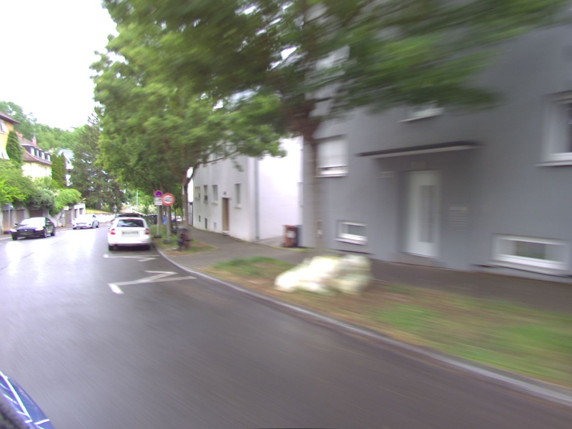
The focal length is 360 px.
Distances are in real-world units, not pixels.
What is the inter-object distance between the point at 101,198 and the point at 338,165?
7733 cm

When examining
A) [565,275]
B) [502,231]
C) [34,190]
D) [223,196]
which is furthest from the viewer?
[34,190]

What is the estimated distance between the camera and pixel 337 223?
11.0 meters

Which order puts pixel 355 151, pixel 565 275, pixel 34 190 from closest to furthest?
pixel 565 275 → pixel 355 151 → pixel 34 190

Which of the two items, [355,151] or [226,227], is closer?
[355,151]

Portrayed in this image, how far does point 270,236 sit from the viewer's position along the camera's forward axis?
18.2m

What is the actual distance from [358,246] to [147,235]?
9.84 meters

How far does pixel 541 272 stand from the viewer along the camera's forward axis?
6348 mm

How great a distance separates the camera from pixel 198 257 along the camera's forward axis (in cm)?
1308

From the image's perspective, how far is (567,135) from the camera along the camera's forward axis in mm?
6232

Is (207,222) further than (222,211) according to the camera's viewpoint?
Yes

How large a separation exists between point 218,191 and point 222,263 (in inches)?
594

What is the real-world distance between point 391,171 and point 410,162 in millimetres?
618

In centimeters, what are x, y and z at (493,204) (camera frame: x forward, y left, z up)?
(702, -415, 19)

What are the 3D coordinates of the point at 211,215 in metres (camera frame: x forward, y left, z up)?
(27.29, 5.67, -0.09)

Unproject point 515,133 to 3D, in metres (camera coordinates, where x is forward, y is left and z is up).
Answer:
(6.68, -4.38, 1.50)

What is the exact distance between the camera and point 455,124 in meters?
7.60

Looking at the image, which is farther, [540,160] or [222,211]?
[222,211]

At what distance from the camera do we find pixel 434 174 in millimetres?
8307

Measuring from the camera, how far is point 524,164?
21.5 ft

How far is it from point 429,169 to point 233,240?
13260 millimetres

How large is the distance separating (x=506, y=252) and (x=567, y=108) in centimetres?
276

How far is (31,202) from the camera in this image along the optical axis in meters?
37.0
